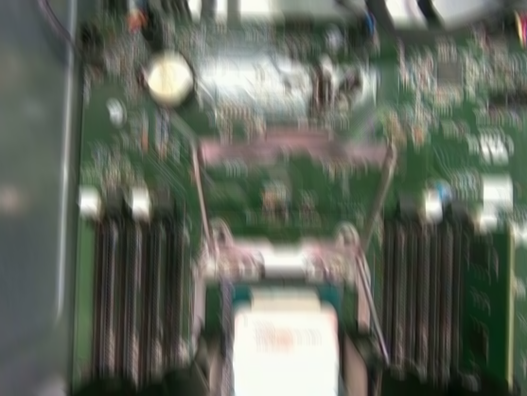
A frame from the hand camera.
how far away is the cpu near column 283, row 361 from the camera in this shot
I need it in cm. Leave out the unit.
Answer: 15.3
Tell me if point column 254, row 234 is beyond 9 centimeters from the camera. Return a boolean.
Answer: true
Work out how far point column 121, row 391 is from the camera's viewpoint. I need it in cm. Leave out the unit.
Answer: 9.3
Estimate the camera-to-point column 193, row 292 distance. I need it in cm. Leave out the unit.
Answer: 16.2
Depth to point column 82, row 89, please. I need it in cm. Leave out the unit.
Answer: 16.6
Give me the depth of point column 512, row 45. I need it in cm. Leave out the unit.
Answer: 16.8
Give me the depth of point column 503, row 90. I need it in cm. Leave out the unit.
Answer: 16.7
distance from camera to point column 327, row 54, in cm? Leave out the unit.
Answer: 16.7
